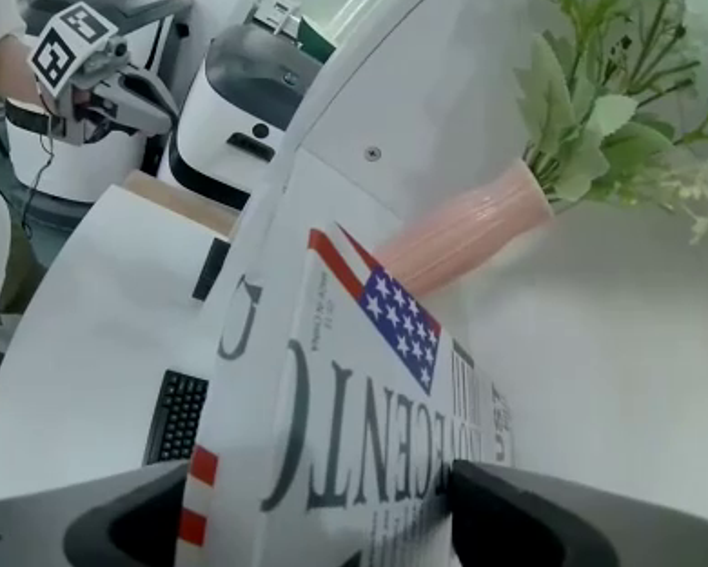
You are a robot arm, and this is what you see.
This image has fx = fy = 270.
Pixel (442,278) is it farther from camera than pixel (173,309)?
A: No
B: Yes
=> A
Distance of pixel (304,211) from the lens?
A: 11 centimetres
B: 20 centimetres
C: 6 centimetres
D: 36 centimetres
=> B
Depth estimate for pixel (425,284), please.
A: 12 centimetres
B: 20 centimetres
=> B
Find the depth of pixel (133,304).
A: 36 centimetres
B: 51 centimetres
C: 25 centimetres
D: 73 centimetres
=> B
I'm trying to figure out if pixel (157,128) or pixel (227,244) is closer to the camera. Which?
A: pixel (157,128)
B: pixel (227,244)
=> A
